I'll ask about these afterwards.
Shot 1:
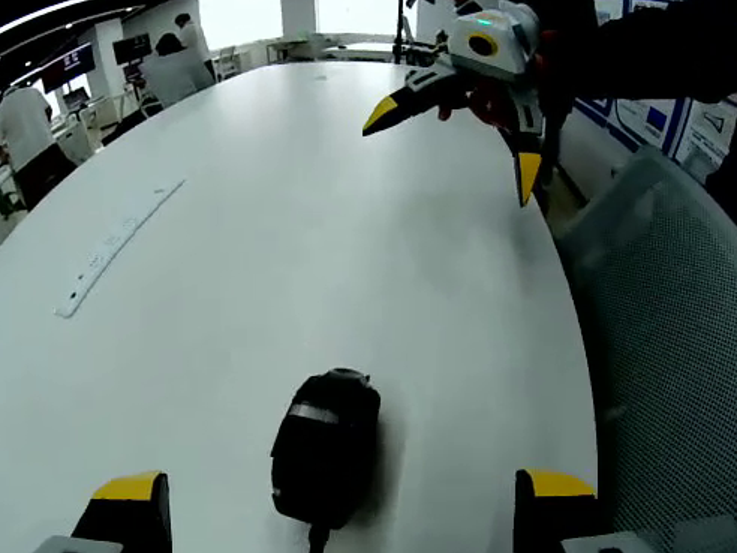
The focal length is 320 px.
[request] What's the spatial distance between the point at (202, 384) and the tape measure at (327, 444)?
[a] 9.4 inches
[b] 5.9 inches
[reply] [b] 5.9 inches
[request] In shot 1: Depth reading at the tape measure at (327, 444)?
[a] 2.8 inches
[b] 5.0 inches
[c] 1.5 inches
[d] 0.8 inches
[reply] [b] 5.0 inches
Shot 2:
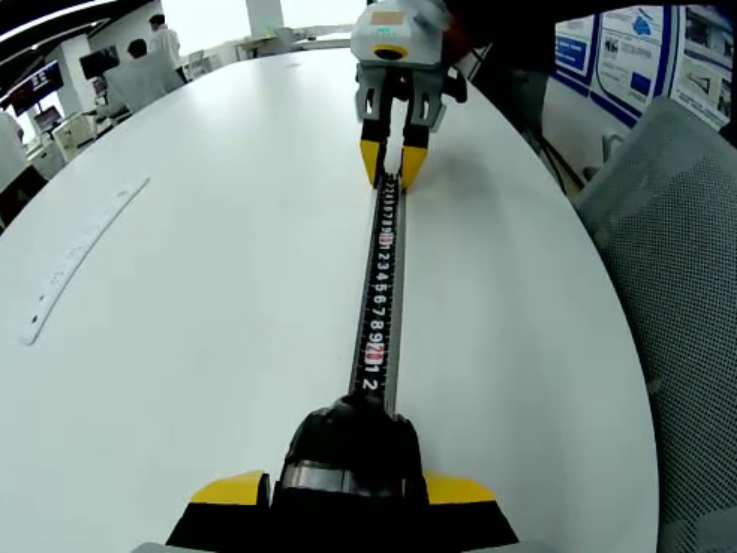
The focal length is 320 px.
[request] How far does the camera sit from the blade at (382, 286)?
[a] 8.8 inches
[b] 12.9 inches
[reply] [a] 8.8 inches
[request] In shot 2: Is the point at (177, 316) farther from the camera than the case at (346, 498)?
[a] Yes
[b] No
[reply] [a] Yes
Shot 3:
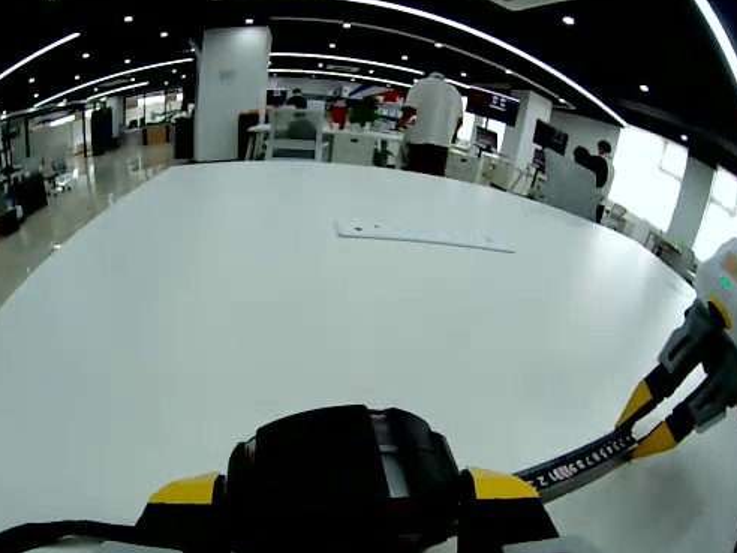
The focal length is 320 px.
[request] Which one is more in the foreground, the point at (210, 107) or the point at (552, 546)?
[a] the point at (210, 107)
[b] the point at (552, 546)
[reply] [b] the point at (552, 546)
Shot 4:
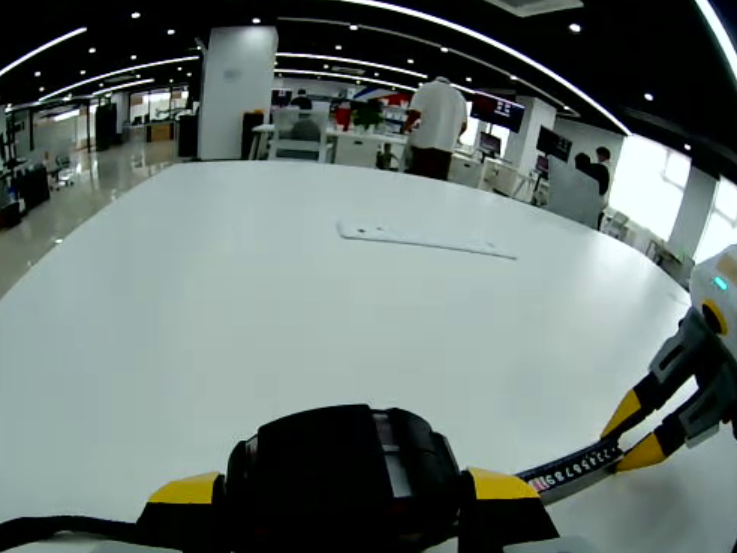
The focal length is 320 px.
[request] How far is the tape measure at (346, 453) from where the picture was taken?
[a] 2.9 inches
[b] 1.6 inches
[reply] [a] 2.9 inches
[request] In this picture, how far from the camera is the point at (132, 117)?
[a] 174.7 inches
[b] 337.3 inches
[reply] [a] 174.7 inches
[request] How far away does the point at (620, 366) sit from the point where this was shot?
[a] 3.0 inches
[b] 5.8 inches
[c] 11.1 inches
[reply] [c] 11.1 inches
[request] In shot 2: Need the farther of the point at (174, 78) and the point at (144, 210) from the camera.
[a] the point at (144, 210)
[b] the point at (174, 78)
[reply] [b] the point at (174, 78)
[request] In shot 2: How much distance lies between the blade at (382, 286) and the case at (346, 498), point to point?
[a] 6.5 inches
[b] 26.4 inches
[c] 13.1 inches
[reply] [a] 6.5 inches
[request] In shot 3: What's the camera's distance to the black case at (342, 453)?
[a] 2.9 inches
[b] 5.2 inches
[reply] [a] 2.9 inches
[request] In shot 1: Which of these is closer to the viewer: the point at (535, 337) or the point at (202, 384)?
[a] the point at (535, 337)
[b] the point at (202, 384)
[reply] [b] the point at (202, 384)
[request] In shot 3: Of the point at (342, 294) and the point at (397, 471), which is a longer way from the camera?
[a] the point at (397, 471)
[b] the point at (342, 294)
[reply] [b] the point at (342, 294)
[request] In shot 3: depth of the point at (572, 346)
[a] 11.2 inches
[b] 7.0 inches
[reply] [a] 11.2 inches
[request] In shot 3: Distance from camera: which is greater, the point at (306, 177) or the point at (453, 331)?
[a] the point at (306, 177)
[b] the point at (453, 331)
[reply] [a] the point at (306, 177)
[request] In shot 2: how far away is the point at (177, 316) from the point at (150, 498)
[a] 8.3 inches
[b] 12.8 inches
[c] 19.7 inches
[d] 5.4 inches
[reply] [d] 5.4 inches
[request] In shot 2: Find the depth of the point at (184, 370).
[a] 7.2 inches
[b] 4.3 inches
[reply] [a] 7.2 inches
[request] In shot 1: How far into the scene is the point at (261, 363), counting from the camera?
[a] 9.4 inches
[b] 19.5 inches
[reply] [a] 9.4 inches
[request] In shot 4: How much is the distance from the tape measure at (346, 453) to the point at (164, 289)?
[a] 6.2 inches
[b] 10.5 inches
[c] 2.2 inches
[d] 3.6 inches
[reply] [b] 10.5 inches
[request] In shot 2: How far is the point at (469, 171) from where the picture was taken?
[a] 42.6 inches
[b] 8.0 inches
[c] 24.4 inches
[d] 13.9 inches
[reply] [d] 13.9 inches
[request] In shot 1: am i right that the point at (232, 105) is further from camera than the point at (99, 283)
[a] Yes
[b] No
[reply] [a] Yes
